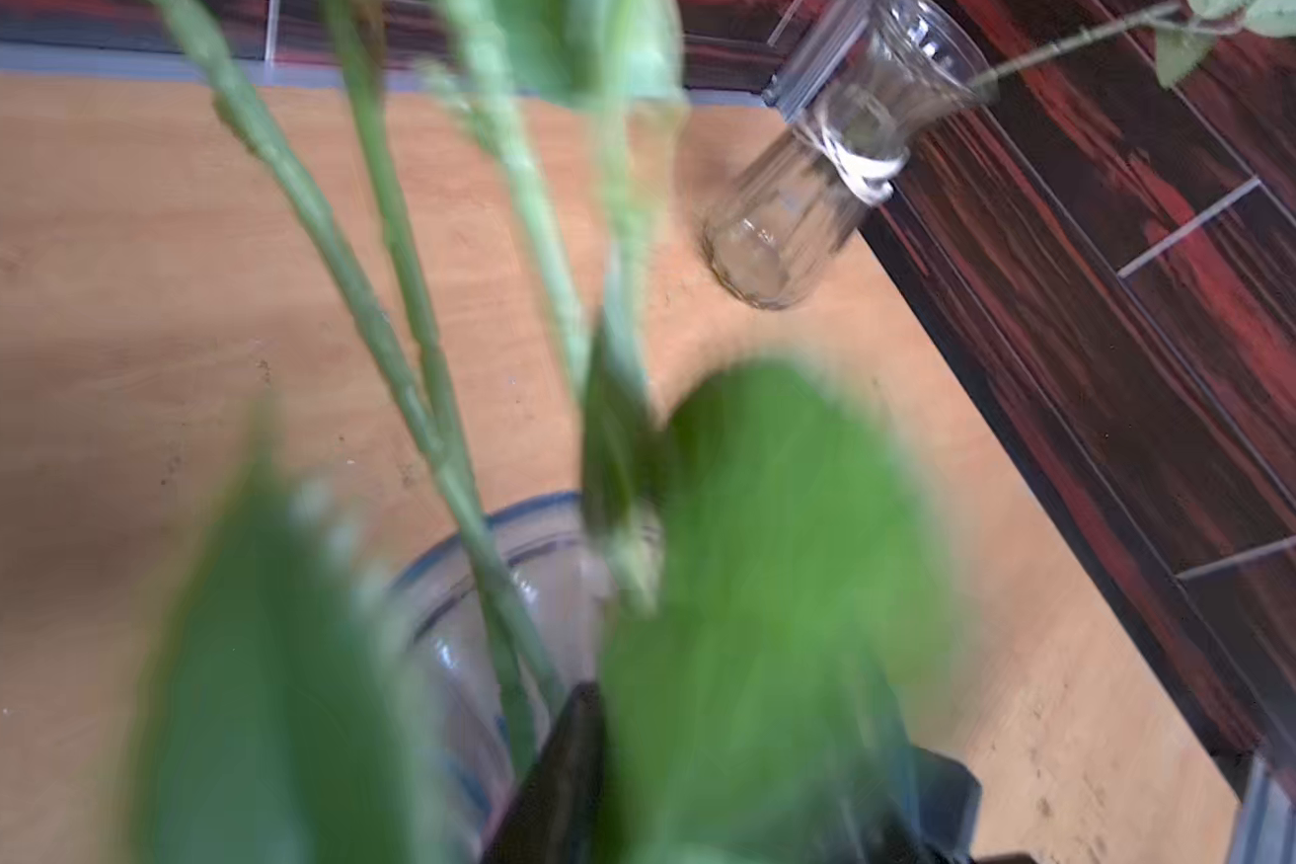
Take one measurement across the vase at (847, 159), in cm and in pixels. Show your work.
Actual size ≈ 7.9 cm
Opposite edges: (794, 118), (889, 192)
Apparent size = √((889 − 794)² + (192 − 118)²) = 120 px
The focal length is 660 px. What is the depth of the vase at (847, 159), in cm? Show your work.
Depth = focal length × actual size / apparent size = 660 × 7.9 / 120 = 43.5 cm
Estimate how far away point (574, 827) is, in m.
0.070
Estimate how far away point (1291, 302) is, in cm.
48.2
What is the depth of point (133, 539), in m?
0.255
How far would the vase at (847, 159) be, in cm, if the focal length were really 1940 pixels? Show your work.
Depth = focal length × actual size / apparent size = 1940 × 7.9 / 120 = 127.7 cm
